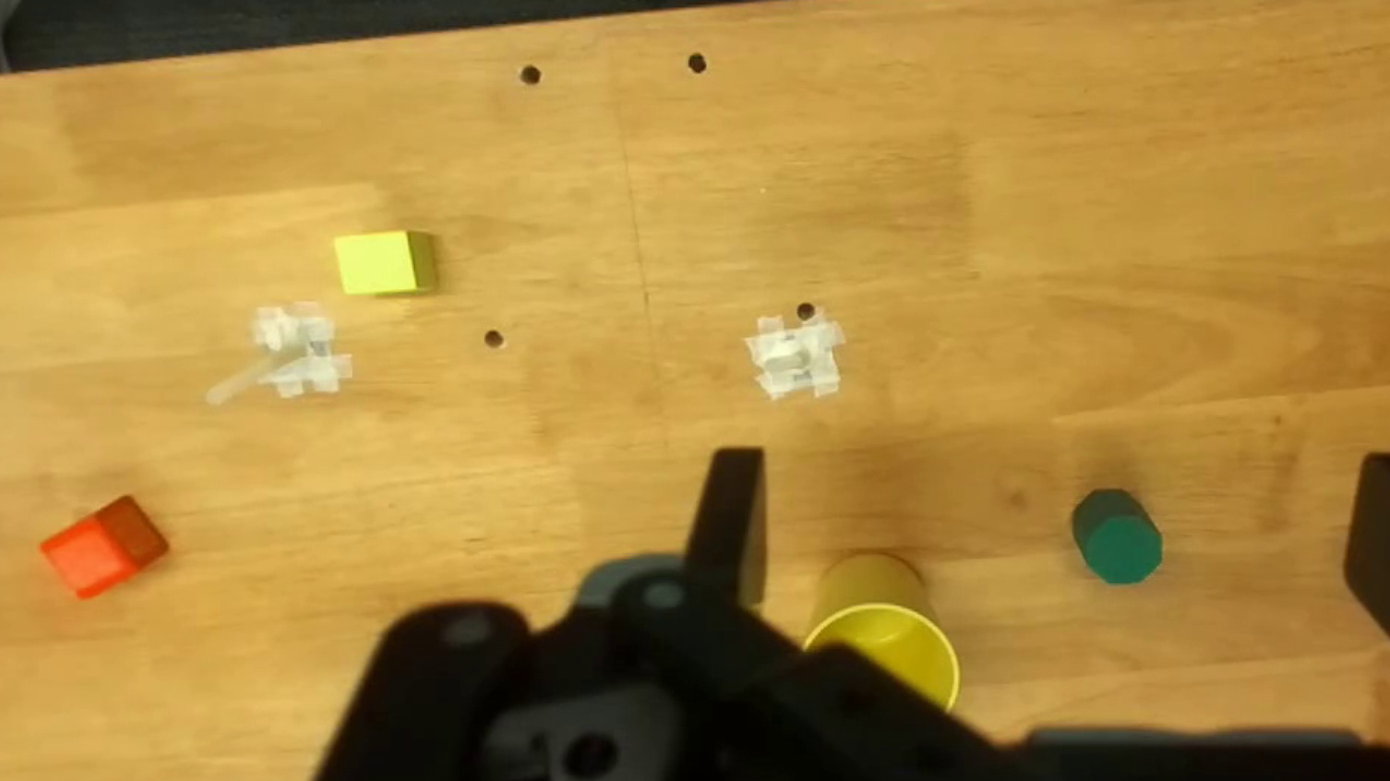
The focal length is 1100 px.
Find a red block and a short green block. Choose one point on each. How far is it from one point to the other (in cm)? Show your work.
Red block: at (101, 549), depth ≈ 55.4 cm
Short green block: at (1117, 546), depth ≈ 54.9 cm
Difference in the image plane ≈ 51.0 cm
Depth difference = 55.4 - 54.9 = 0.5 cm
Distance = sqrt(difference in the image plane^2 + depth difference^2) = sqrt(51.0^2 + 0.5^2) = 51.0 cm
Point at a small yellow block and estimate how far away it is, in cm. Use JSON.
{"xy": [384, 263], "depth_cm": 52.0}
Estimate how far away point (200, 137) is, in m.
0.533
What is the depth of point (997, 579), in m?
0.596
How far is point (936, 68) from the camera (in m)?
0.529
